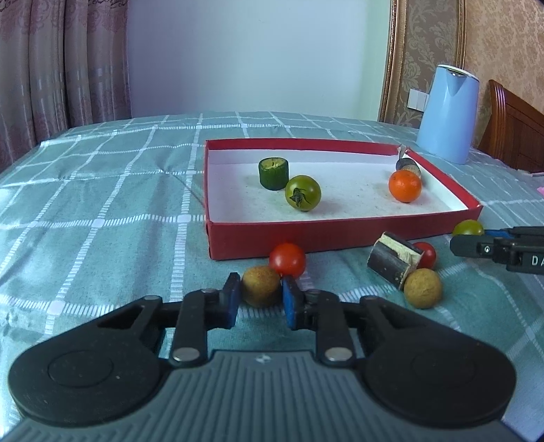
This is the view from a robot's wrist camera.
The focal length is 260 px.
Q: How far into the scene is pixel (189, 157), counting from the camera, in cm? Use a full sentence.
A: The distance from the camera to pixel (189, 157) is 35.2 centimeters.
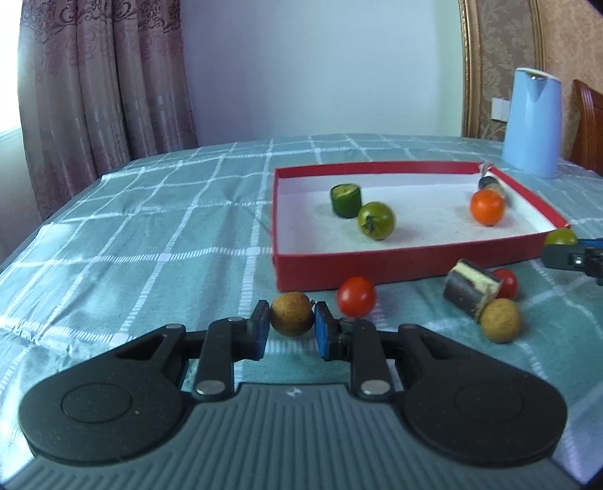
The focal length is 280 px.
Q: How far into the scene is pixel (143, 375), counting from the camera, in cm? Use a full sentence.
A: The distance from the camera to pixel (143, 375) is 6.0 centimeters.
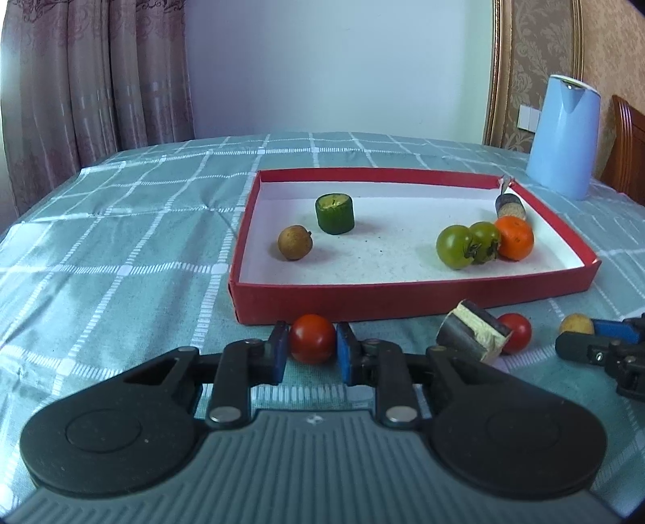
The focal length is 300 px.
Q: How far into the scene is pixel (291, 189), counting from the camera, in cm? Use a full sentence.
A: The distance from the camera to pixel (291, 189) is 31.9 centimeters.
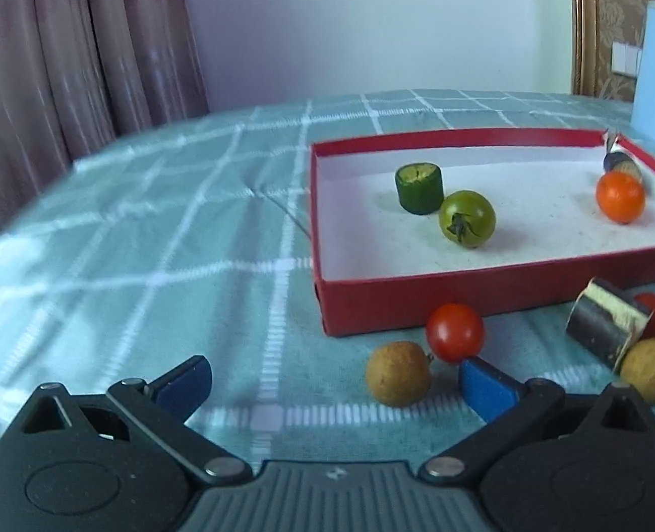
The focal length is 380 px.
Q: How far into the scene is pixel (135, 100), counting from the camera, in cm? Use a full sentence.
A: The distance from the camera to pixel (135, 100) is 87.4 centimeters.
